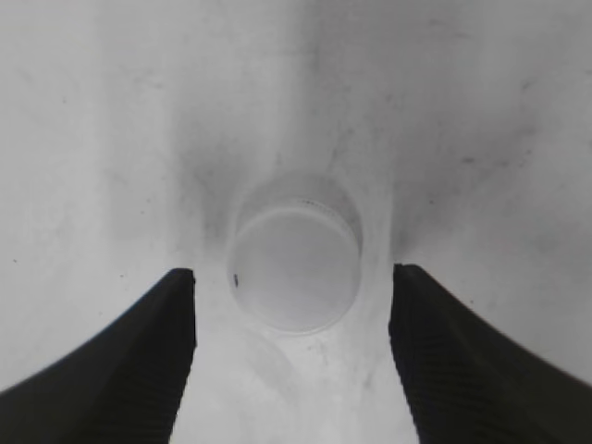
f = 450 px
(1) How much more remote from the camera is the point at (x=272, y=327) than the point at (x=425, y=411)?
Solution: Looks like 4.8 cm.
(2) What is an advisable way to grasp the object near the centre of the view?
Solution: Grip its opposite sides gently and evenly
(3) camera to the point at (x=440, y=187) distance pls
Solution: 12.9 cm from the camera.
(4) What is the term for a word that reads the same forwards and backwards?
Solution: A palindrome
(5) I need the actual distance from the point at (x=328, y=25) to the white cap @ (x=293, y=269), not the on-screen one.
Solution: About 7.1 cm apart.
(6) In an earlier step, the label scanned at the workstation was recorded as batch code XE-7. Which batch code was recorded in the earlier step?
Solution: The recorded batch code was XE-7.
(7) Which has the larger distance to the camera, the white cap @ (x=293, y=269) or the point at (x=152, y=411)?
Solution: The white cap @ (x=293, y=269) is further away.
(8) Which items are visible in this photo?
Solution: A pale cylindrical object, two black fingers, a smudged surface
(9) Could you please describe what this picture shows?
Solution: The picture shows a whitish, round-topped cylindrical object on a pale, smudged surface, with two dark gripper fingers at the lower left and right.
